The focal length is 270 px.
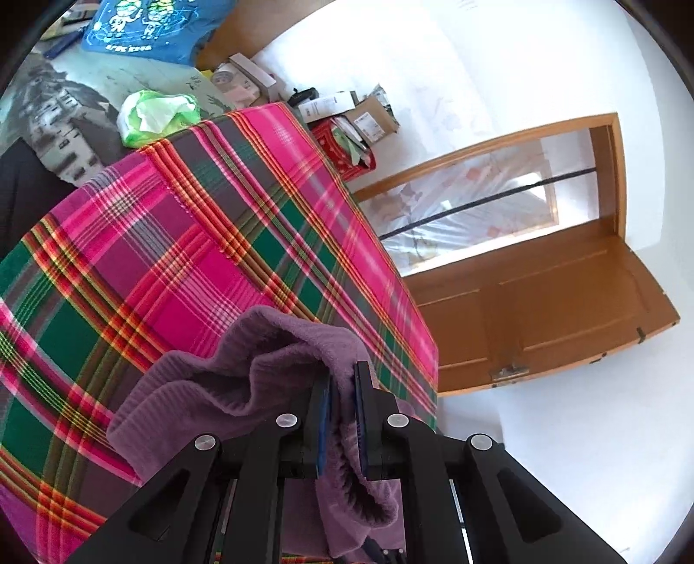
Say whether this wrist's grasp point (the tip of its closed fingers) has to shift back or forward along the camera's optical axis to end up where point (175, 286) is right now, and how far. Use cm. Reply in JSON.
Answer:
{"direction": "forward", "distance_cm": 7.2}

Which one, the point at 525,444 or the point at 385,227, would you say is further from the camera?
the point at 385,227

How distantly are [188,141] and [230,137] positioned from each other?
7.6 cm

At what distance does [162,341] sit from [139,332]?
23 millimetres

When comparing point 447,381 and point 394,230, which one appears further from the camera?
point 394,230

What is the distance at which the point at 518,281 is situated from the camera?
1548mm

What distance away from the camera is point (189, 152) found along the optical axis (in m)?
0.233

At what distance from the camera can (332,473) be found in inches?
4.53

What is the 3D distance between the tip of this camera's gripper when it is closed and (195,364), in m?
0.120

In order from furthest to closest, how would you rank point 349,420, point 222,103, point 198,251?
point 222,103
point 198,251
point 349,420

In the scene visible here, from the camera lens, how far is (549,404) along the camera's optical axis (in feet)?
3.594

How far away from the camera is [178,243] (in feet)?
0.699

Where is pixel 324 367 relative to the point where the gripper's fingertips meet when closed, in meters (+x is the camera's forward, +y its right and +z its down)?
(0.001, -0.011, 0.000)

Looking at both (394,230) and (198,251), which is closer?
(198,251)

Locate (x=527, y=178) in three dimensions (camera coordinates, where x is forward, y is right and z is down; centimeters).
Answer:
(149.0, 133.4, -87.2)

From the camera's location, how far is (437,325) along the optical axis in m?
1.676

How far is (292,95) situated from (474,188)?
4.510ft

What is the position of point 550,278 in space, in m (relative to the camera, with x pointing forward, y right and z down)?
(1.405, 1.368, -0.126)

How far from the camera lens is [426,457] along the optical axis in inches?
2.78

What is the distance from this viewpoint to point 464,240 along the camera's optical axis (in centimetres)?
200.4

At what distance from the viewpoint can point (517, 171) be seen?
147.8 cm

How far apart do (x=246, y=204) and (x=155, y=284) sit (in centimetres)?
15.7

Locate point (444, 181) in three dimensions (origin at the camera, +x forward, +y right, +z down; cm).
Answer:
(170.0, 70.3, -82.5)

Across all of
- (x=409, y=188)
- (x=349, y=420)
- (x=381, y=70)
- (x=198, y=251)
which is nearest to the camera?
(x=349, y=420)

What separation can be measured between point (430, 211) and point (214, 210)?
1904mm

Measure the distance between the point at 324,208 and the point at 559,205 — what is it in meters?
2.132

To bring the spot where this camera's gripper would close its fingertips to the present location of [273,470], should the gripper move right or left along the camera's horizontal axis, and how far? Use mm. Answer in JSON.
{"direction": "left", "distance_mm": 21}
